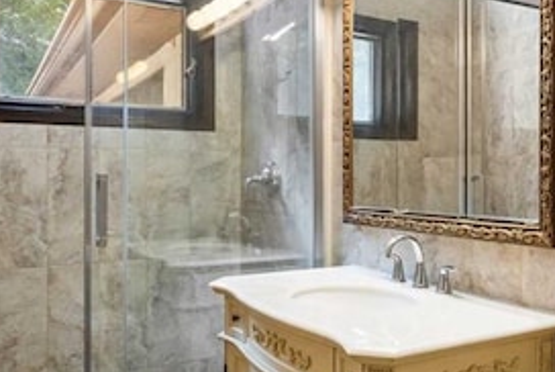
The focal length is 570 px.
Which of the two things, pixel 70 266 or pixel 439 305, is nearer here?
pixel 439 305

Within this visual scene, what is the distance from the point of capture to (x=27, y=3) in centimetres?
254

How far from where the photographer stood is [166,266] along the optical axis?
2.09 m

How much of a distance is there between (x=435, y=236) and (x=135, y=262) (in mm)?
1038

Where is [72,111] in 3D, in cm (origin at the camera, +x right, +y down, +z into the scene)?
(-83, -31, 255)

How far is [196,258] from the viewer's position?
83.6 inches

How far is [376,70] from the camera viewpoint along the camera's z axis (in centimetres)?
180

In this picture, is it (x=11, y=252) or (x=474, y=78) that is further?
(x=11, y=252)

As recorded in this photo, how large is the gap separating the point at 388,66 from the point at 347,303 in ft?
2.41

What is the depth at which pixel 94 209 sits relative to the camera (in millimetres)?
1957

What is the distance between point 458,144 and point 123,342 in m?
1.32

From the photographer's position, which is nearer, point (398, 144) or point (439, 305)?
point (439, 305)

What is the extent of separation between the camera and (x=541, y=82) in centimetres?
120

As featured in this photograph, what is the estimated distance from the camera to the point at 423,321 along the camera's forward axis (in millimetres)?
1224

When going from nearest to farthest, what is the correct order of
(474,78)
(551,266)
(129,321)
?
(551,266) → (474,78) → (129,321)

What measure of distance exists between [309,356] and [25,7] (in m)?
2.05

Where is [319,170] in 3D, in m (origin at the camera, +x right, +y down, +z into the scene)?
(0.16, -0.06, 2.11)

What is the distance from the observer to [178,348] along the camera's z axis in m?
2.11

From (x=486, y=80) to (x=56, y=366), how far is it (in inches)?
83.0

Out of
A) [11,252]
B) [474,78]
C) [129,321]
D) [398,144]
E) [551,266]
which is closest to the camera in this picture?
[551,266]

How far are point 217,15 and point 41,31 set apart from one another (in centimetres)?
87

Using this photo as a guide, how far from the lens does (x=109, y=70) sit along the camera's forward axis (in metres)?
1.94

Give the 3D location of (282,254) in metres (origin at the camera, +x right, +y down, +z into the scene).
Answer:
(0.03, 0.25, 2.15)
